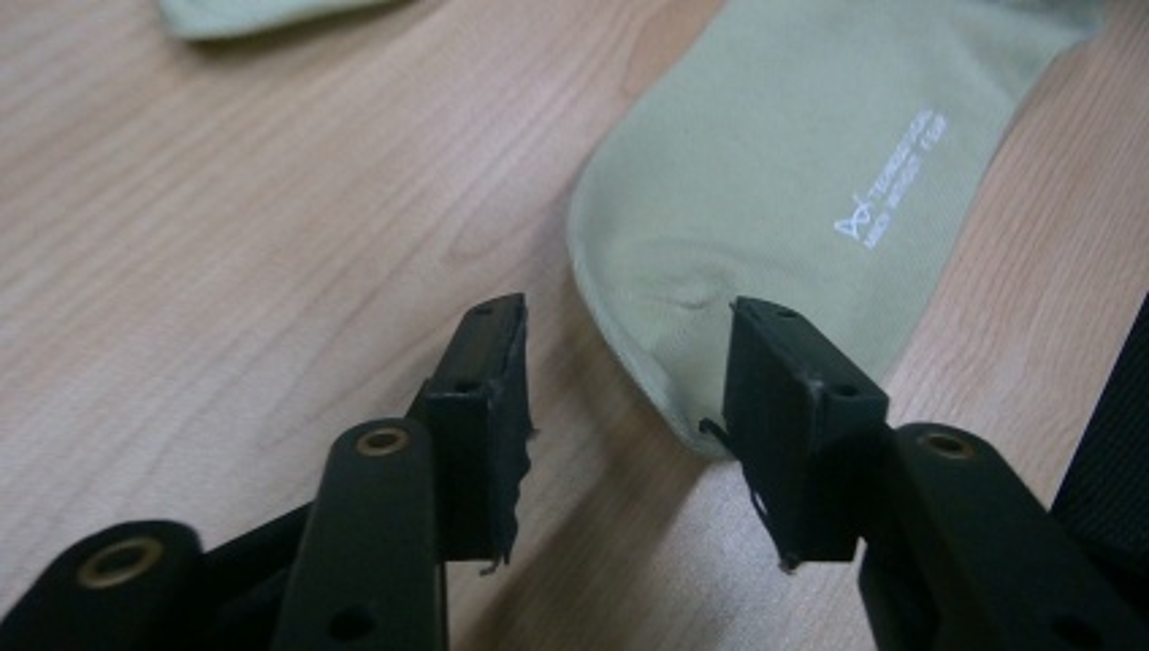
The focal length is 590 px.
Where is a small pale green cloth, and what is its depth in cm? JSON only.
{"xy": [779, 180], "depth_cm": 13.6}
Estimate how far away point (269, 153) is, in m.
0.125
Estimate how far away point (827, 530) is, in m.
0.074
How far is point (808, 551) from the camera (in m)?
0.076
